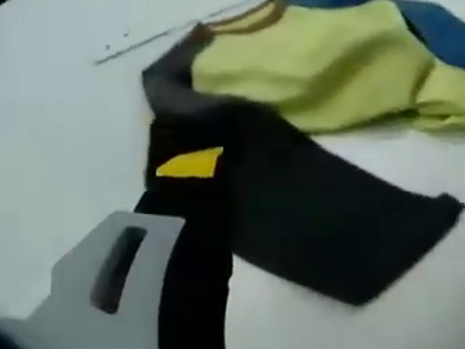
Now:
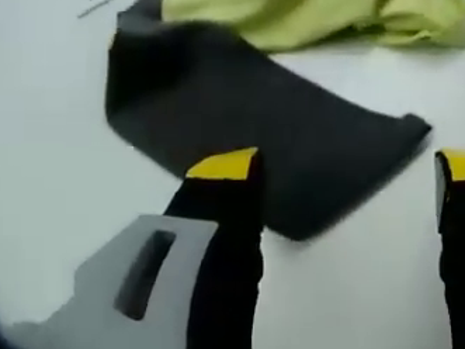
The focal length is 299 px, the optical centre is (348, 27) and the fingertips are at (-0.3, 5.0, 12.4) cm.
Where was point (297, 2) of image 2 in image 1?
[335, 84]
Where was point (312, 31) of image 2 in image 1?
[353, 116]
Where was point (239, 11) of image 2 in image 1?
[278, 91]
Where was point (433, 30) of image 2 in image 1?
[461, 115]
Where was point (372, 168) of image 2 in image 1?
[416, 243]
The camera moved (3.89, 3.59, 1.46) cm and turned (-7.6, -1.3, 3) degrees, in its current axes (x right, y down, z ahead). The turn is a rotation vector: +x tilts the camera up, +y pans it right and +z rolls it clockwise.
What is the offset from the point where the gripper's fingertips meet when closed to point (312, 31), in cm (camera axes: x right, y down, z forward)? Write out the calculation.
Same point in image 1: (353, 116)
Lens distortion: small
With the camera's turn undone = (353, 116) rotated by (7.6, 1.3, -3) degrees = (363, 74)
Shift in x = 363 - 312 = 51 px
Pixels from centre = 363 - 348 = 15 px
Depth = (focal length · move right - pixels from centre · move ahead) / shift = (299 · 3.89 - 15 · 1.46) / 51 = (1163.11 - 21.9) / 51 = 1141.21 / 51 = 22.4 cm
Right of the camera = (x - centre x) · depth / focal length = (312 - 348) · 22.4 / 299 = -2.7 cm
Down from the camera = (y - centre y) · depth / focal length = (31 - 27) · 22.4 / 299 = 0.3 cm
Offset = (right, down, depth) - fingertips = (-2.7, 0.3, 22.4) - (-0.3, 5.0, 12.4) = (-2.4, -4.7, 10.0) cm
Between the fingers? no
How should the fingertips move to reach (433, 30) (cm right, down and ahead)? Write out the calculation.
Same point in image 1: (461, 115)
Lens distortion: too large to triangulate
Depth ≈ 22.0 cm
Right of the camera = (x - centre x) · depth / focal length = (433 - 348) · 22.0 / 299 = 6.3 cm
Down from the camera = (y - centre y) · depth / focal length = (30 - 27) · 22.0 / 299 = 0.2 cm
Offset = (right, down, depth) - fingertips = (6.3, 0.2, 22.0) - (-0.3, 5.0, 12.4) = (6.6, -4.8, 9.6) cm
Between the fingers? no
